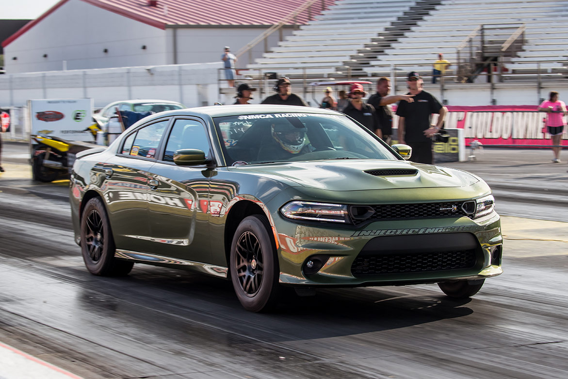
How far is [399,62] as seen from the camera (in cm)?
3444

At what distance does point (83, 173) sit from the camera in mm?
8203

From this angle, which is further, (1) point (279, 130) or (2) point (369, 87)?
(2) point (369, 87)

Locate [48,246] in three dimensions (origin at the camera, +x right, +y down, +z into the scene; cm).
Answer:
(-264, 65, 955)

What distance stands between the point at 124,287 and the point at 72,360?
245 centimetres

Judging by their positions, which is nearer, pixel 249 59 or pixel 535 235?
pixel 535 235

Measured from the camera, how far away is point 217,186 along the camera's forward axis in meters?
6.29

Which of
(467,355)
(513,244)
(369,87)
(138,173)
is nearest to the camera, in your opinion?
(467,355)

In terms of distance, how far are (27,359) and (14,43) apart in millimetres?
58566

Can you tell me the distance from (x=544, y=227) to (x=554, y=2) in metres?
27.4

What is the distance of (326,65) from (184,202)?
101ft

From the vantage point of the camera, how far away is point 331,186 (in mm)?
5664

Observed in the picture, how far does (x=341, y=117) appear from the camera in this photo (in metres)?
7.48

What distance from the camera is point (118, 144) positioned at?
8.03 metres

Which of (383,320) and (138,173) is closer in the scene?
(383,320)

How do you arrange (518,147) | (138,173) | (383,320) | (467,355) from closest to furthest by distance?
(467,355) < (383,320) < (138,173) < (518,147)

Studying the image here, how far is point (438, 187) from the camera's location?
19.1 ft

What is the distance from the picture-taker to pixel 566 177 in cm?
1753

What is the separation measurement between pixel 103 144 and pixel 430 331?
16108 millimetres

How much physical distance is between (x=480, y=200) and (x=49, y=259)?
4.71 metres

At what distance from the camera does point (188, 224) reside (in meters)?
6.62

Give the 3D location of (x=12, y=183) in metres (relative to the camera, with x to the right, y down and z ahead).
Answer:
(-5.78, -0.13, 18.08)

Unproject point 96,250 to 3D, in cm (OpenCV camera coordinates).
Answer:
(-173, 57, 784)
